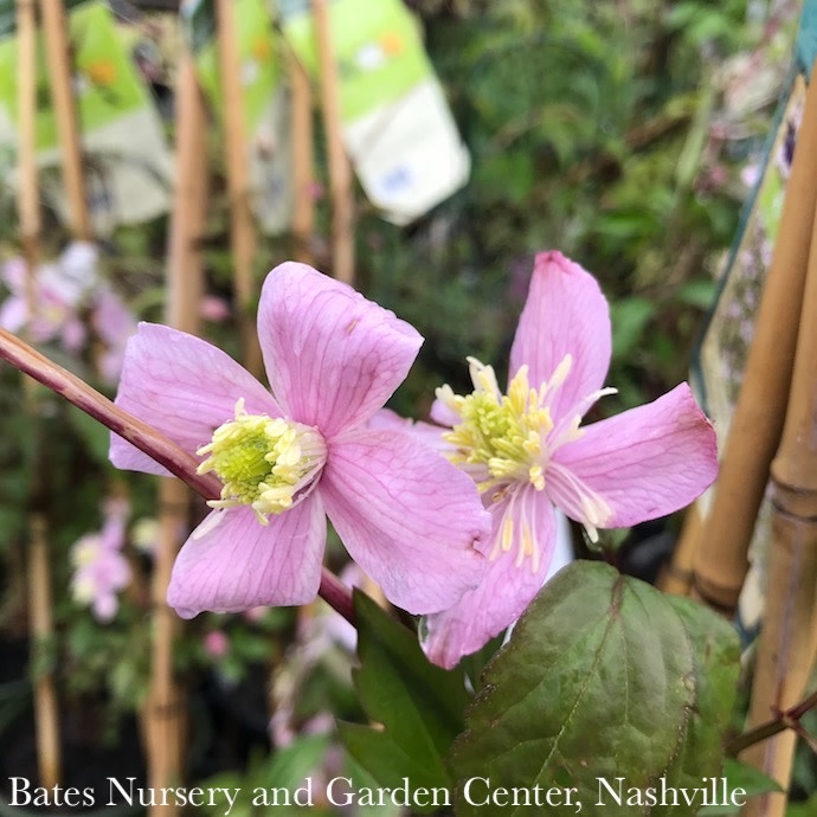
Operator: What distance is there between the pink clematis flower at pixel 558,451 and the veined petal at pixel 405,518? (in cm) Leave out the unit.
Robot: 3.1
Operator: Which of the green leaf at pixel 401,705 and the veined petal at pixel 405,518 is at the front, depth-wise?
Robot: veined petal
Operator: How long is the green flower center at pixel 500,428, as best you can tell? (in cm) Leave out the unit.
Robot: 2.0
Operator: How broad is the green leaf at pixel 401,705? (in cm) Leave out the unit.
Robot: 1.9
Operator: Next: overall length of the pink clematis flower at pixel 558,451. (in cm) Leave out the unit.
Robot: 5.4
